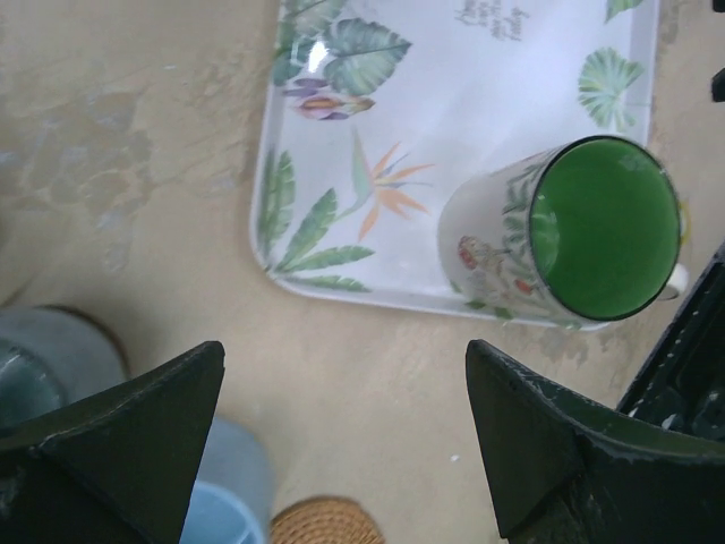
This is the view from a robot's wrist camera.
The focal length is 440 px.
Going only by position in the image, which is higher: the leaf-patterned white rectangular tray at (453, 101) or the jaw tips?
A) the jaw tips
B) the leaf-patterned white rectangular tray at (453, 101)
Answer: B)
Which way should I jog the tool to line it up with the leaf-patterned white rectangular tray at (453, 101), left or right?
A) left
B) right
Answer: B)
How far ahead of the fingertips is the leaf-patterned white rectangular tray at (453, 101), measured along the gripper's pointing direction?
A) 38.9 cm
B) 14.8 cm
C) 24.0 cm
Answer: C)
